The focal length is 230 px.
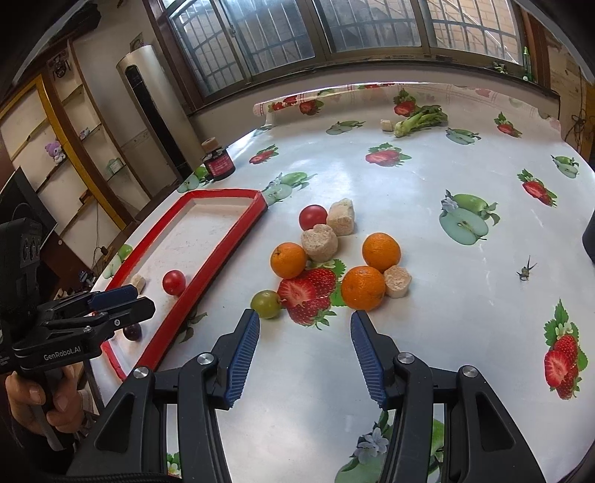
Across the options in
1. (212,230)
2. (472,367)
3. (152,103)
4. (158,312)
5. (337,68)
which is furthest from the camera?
(152,103)

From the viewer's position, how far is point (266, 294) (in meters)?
0.196

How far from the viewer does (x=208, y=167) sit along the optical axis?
435mm

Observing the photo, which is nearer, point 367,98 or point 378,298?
point 378,298

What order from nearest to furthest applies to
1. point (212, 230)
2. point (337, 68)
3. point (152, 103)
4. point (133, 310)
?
point (133, 310), point (212, 230), point (337, 68), point (152, 103)

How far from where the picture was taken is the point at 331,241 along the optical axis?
0.216 m

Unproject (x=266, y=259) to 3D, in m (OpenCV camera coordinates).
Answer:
(-0.042, 0.004, 0.256)

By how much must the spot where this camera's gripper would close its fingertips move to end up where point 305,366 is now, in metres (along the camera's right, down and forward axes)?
(0.001, 0.051, 0.038)

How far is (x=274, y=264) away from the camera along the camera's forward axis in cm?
21.6

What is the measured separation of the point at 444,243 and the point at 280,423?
22.1 cm

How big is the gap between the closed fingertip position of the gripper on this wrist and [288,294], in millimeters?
90

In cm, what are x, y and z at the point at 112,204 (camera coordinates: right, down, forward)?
(-169.2, -45.5, 146.8)

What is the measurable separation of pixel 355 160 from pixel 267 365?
1.051ft

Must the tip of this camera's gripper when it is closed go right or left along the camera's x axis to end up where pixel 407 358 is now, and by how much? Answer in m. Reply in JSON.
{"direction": "right", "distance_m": 0.039}

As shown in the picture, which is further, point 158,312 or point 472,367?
point 158,312

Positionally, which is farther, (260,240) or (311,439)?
(260,240)

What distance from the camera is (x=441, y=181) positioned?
25.9 cm

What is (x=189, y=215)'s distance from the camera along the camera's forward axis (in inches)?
15.38

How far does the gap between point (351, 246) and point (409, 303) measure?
8.6 centimetres

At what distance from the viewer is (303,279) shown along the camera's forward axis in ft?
0.733

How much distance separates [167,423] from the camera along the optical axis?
0.494 ft

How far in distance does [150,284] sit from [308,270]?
0.813 ft

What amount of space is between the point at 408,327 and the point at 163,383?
168 millimetres

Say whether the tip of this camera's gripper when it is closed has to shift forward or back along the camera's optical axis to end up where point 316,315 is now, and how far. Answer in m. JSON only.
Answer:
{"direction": "forward", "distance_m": 0.065}

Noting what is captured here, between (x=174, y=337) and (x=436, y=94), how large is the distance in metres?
0.691

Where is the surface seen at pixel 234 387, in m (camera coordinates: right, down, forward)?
(-0.026, 0.050, 0.073)

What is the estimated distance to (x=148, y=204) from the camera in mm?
1433
